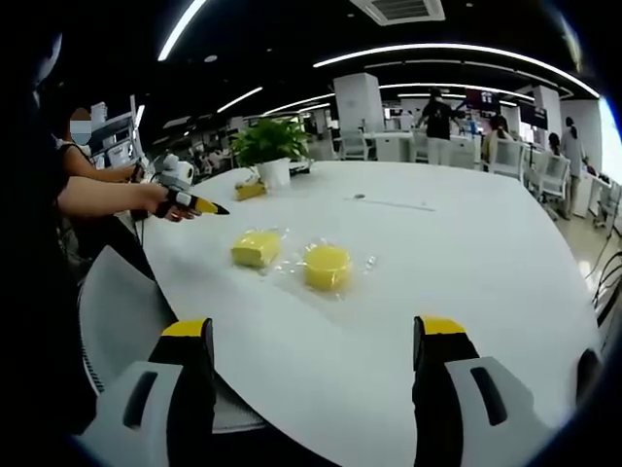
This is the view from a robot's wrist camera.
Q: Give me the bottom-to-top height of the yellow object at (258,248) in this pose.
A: approximately 1.7 in
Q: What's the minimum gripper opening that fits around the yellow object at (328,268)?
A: approximately 2.9 in
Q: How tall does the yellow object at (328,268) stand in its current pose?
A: approximately 1.5 in
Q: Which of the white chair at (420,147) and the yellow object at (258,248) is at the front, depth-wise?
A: the yellow object
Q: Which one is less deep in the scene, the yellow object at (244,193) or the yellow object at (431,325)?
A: the yellow object at (431,325)
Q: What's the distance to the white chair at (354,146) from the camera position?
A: approximately 134.6 in
